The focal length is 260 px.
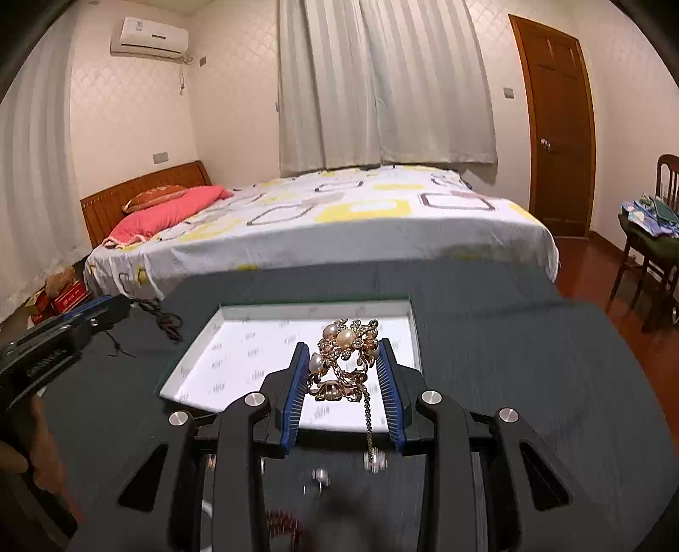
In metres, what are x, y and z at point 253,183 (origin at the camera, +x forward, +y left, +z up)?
(2.072, 0.789, 0.889)

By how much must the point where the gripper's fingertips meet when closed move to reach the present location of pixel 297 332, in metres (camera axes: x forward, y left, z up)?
(0.261, 0.072, -0.036)

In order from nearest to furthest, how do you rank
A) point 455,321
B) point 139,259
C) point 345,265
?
1. point 455,321
2. point 345,265
3. point 139,259

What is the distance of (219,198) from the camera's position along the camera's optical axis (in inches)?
63.23

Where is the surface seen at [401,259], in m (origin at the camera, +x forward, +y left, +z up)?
(0.598, -0.136, 0.060)

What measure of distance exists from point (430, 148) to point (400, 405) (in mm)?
1932

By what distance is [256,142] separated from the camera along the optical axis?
1.876 meters

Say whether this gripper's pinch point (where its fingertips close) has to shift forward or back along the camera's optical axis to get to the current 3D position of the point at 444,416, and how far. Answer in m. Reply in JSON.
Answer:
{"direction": "back", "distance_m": 0.061}

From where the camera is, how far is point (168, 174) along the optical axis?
5.340 ft

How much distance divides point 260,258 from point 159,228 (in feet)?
2.849

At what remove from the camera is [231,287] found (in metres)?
0.598

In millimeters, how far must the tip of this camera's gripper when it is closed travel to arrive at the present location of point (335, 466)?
156

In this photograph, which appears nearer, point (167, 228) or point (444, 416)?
point (444, 416)

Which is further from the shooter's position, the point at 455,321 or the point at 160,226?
the point at 160,226

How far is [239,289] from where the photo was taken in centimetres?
58.1

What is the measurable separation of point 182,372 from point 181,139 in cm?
237.3

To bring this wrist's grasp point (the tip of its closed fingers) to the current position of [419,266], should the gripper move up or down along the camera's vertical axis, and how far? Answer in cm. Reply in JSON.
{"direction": "up", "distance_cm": 7.7}

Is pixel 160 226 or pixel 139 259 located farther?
pixel 160 226

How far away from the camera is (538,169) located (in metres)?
1.528

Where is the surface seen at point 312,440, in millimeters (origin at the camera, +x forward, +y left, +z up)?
(232, 31, -160)

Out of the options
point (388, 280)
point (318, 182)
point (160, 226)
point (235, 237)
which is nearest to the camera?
point (388, 280)

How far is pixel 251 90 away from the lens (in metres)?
1.636

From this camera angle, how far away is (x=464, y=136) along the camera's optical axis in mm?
1517

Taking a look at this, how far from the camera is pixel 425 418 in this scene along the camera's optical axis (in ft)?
0.238

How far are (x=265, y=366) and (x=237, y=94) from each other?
92.04 inches

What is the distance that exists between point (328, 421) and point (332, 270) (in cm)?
39.0

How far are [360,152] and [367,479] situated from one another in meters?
1.930
